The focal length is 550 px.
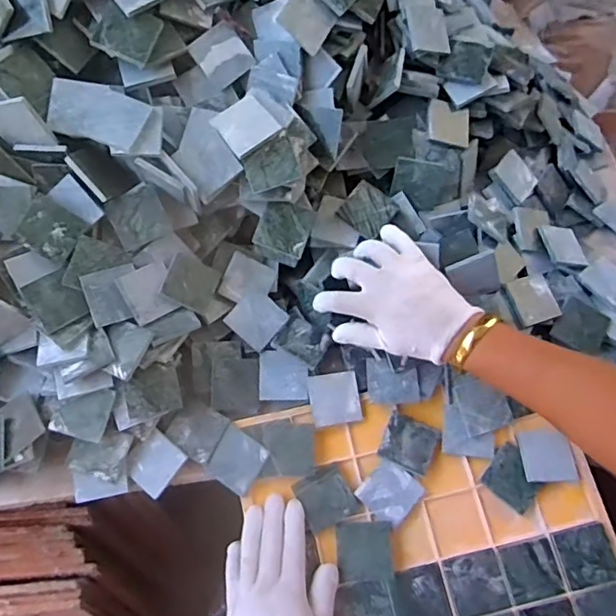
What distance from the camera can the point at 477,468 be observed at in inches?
20.54

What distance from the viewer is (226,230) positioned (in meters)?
0.559

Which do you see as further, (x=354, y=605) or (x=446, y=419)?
(x=446, y=419)

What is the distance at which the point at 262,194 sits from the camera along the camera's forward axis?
1.675ft

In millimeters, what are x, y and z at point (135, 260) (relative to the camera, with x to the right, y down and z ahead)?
(-167, -46, 530)

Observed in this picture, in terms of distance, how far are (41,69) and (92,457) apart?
0.367 meters

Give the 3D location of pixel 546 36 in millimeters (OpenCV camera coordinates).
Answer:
(417, -475, 955)

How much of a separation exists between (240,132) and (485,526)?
0.427 m

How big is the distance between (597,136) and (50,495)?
79.0 cm

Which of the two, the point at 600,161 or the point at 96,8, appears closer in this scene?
the point at 96,8

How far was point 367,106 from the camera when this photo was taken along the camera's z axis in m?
0.588

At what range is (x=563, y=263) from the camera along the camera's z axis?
0.593 metres

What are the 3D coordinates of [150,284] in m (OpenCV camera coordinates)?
(-0.150, -0.023, 0.521)

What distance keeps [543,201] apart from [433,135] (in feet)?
0.547

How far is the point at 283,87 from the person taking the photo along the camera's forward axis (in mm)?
532

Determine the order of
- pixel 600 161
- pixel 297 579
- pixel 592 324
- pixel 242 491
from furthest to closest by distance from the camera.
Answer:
1. pixel 600 161
2. pixel 592 324
3. pixel 242 491
4. pixel 297 579

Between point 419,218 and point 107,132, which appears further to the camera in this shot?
point 419,218

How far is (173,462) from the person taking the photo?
20.60 inches

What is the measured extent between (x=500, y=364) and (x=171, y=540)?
0.638 metres

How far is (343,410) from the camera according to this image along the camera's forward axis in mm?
531

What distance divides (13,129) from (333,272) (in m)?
0.326

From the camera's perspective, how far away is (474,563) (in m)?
0.491

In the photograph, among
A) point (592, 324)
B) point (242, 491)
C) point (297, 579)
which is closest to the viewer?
point (297, 579)
